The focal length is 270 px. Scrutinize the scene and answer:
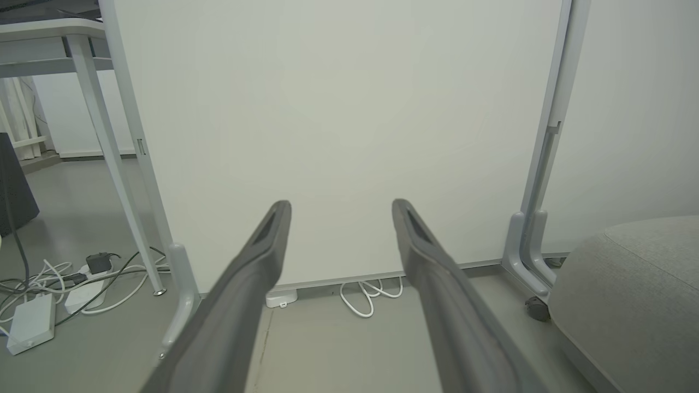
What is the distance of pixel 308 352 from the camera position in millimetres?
642

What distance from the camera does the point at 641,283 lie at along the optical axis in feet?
1.316

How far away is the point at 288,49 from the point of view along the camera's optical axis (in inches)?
21.73

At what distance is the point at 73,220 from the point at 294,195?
151.7cm

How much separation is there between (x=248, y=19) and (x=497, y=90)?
0.580 meters

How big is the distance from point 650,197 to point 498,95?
0.689 m

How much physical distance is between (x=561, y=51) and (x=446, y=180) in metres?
0.414

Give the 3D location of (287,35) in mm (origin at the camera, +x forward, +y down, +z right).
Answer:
(541, -312, -129)

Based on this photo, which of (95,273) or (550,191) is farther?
(95,273)

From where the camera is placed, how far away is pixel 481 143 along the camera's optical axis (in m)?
0.687

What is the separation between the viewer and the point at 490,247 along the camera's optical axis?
32.08 inches

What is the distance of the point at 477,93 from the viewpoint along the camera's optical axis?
63.8 cm

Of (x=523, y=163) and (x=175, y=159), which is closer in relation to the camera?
(x=175, y=159)

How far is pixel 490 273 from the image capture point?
2.925 feet

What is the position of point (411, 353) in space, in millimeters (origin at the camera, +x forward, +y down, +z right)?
(634, 401, 146)

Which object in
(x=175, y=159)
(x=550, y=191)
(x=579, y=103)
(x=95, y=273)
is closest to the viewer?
(x=175, y=159)

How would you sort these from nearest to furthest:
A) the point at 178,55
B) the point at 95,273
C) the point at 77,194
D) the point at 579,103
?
the point at 178,55 → the point at 579,103 → the point at 95,273 → the point at 77,194

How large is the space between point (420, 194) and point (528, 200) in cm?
33.8

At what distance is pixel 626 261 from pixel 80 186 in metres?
2.782

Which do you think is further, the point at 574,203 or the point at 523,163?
the point at 574,203

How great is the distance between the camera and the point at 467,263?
2.700 feet

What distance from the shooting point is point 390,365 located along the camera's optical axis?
60.7 cm

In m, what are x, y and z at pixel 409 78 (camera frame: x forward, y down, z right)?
(0.605, -0.247, 0.134)
